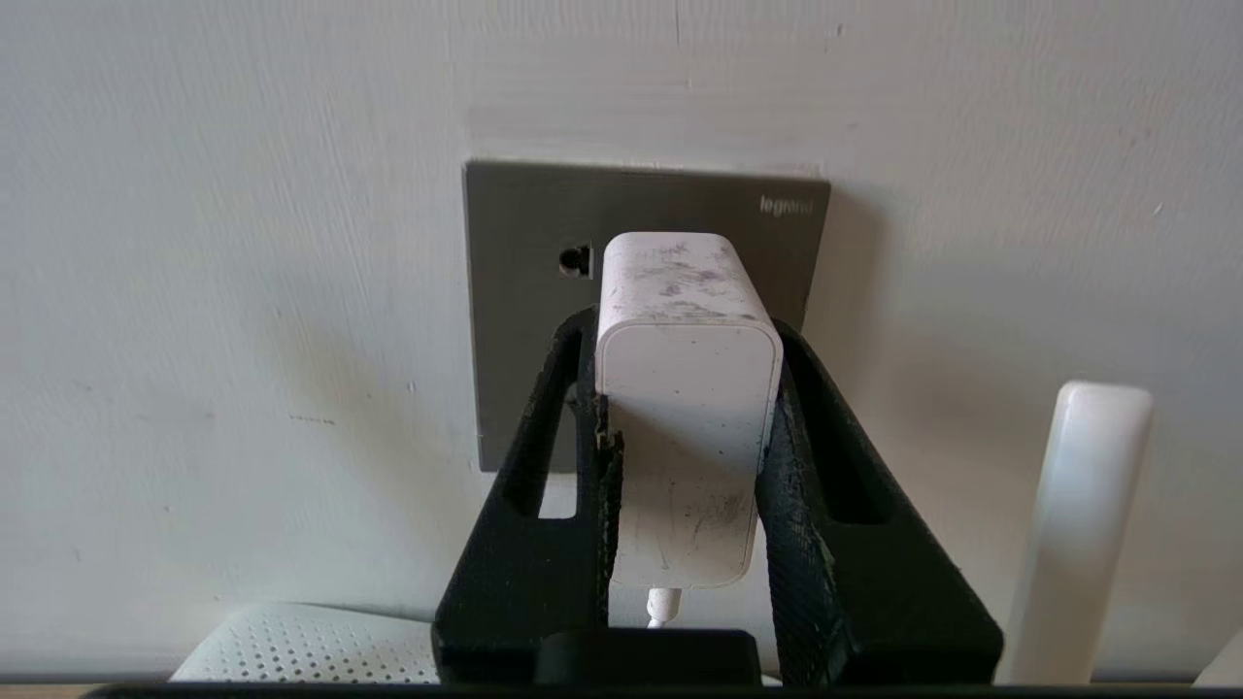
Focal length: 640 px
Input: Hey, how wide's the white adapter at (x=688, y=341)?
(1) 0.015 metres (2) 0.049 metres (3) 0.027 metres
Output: (3)
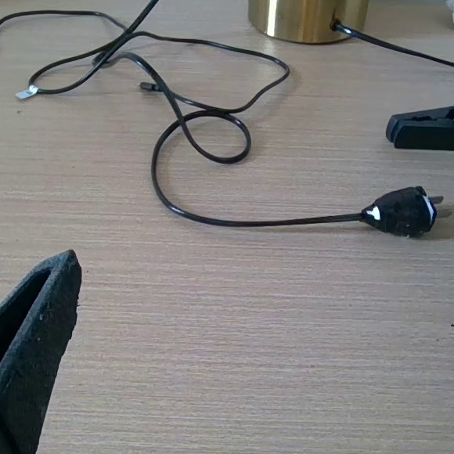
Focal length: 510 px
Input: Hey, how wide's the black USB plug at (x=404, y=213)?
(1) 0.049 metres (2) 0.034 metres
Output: (2)
